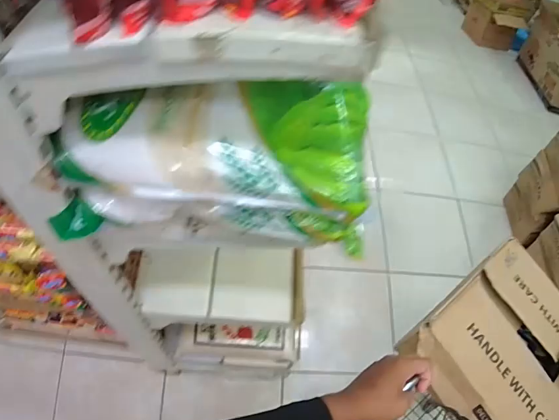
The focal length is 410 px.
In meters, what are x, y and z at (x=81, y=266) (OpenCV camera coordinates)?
(-0.331, 0.087, 0.615)

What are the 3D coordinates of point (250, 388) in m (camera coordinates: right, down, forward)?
(-0.099, 0.622, 1.320)

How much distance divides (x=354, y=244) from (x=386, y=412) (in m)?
0.23

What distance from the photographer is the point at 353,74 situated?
0.33 meters

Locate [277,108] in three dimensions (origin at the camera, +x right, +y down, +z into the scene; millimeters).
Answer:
(-2, -121, 474)

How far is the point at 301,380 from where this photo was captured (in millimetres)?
1337

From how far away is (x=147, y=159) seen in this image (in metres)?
0.43

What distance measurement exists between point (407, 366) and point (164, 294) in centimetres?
58.4

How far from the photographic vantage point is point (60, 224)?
1.552 feet

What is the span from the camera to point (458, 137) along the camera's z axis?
218.5cm

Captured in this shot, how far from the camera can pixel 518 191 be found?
5.479ft

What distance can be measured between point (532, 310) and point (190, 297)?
73.7 centimetres

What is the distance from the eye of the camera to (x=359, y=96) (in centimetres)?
56.3

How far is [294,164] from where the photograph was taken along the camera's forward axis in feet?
1.48

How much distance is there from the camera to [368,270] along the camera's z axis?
4.992 feet

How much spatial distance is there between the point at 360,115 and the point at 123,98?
312 millimetres
